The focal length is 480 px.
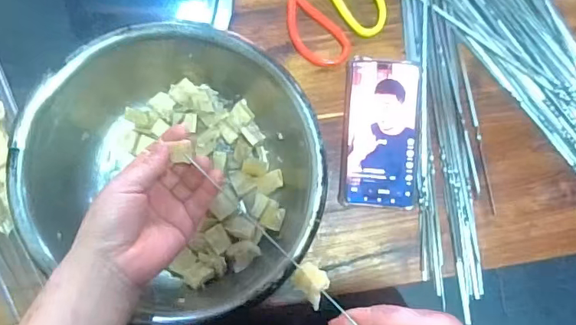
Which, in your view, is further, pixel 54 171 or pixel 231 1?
pixel 231 1

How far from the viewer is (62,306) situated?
33.3cm

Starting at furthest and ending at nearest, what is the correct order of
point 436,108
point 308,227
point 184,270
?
point 436,108, point 184,270, point 308,227

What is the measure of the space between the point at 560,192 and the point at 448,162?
13.0 cm

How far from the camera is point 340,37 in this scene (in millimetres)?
552

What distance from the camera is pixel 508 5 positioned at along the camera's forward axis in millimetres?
565

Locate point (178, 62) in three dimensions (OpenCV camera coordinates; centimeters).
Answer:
(-11.7, -10.5, 51.8)

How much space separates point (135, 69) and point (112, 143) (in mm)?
84

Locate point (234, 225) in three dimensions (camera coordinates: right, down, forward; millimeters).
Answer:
(-57, 67, 502)

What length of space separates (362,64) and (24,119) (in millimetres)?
343

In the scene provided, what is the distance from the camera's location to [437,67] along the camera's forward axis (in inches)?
21.90

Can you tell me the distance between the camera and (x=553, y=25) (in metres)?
0.56

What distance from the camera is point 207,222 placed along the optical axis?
1.616 feet

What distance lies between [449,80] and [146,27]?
330mm

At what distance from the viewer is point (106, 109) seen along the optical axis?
50.9 cm

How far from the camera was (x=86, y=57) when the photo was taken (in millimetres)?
438

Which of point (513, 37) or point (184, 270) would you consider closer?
point (184, 270)

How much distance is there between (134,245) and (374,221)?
0.887 ft

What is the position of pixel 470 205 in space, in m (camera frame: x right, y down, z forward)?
(0.202, 0.049, 0.534)

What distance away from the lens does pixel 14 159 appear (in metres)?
0.42

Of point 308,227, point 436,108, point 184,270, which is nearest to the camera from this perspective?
point 308,227

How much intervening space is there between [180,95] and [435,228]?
31.2cm

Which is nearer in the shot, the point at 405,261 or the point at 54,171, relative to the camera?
the point at 54,171
